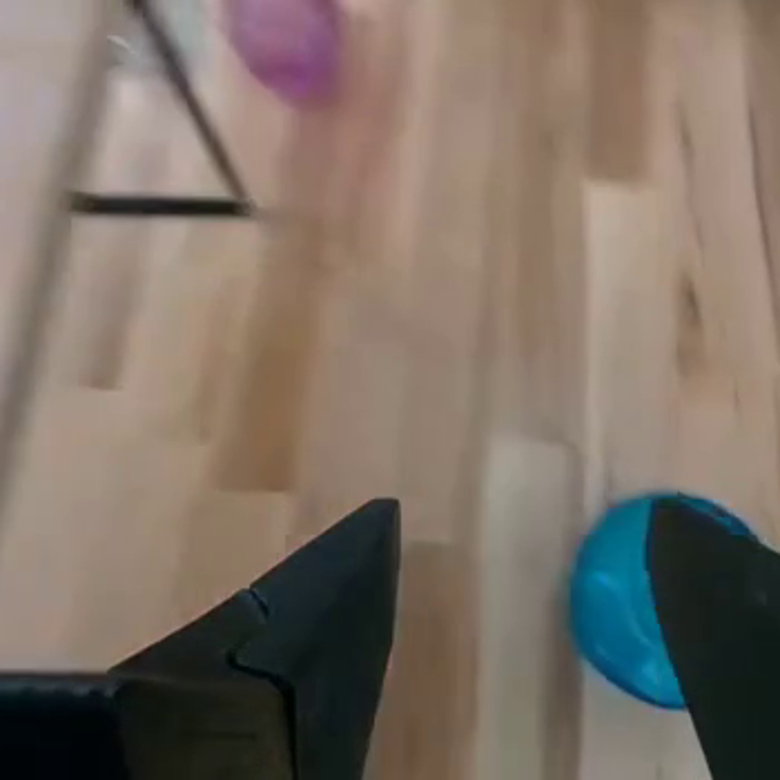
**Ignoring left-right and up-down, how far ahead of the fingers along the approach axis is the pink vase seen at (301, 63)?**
32.6 cm

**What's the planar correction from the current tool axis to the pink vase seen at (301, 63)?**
Left: 10.0 cm; up: 9.7 cm

